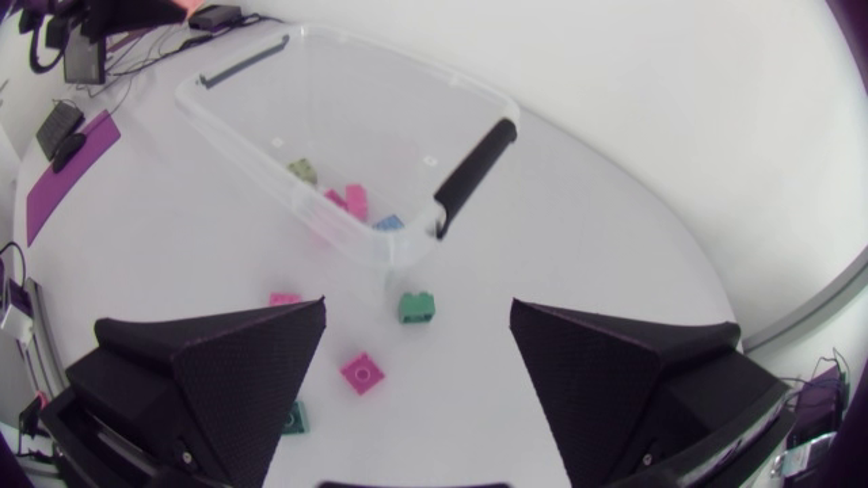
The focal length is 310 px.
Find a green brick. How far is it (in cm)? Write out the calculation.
Position in the image: (417, 309)
Edges: (399, 307), (434, 307)
Apparent span = 434 - 399 = 35 px
Physical span ~ 3.3 cm
Depth = focal length * physical span / apparent span = 310 * 3.3 / 35 = 29.2 cm
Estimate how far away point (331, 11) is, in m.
0.626
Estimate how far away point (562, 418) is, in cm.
6.5
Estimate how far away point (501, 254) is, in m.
0.368
